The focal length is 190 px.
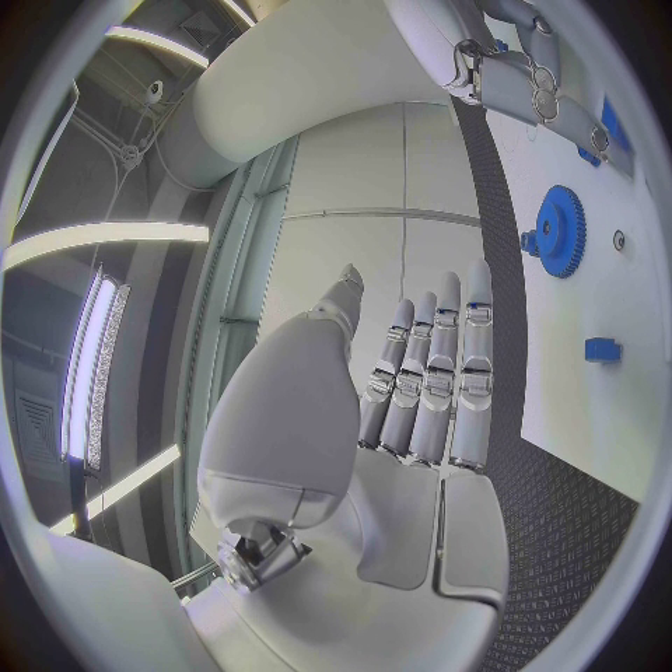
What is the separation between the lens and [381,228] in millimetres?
882

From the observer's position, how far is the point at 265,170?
1543 mm

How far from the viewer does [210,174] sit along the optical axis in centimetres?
115.2

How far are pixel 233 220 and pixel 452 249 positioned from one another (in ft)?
5.49

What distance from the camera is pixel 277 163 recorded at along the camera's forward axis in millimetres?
1512

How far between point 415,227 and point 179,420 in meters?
2.04

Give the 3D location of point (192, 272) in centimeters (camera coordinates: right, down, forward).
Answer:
(-121.5, -45.2, 127.6)

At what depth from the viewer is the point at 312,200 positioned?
3.302 ft

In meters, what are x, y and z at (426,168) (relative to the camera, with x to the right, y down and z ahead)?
(0.486, -0.757, 0.818)

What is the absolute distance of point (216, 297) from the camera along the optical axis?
1.45 m

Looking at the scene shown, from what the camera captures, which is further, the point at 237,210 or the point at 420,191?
the point at 237,210

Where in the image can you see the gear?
[560, 231]

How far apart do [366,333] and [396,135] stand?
1.01 metres

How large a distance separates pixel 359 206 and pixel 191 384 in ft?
5.60

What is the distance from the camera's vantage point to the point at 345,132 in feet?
3.20

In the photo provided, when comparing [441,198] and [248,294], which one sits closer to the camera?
[441,198]

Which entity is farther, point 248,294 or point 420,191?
point 248,294

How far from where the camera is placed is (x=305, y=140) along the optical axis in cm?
106.4
